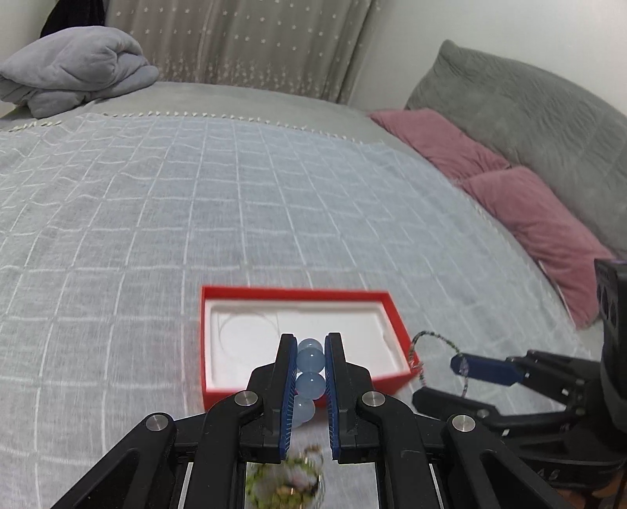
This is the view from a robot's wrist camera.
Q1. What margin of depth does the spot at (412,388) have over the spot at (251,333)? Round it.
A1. 5 cm

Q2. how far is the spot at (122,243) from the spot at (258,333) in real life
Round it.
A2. 22 cm

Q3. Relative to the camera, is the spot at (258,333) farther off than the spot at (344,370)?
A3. yep

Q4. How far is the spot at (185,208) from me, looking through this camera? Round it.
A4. 38 cm

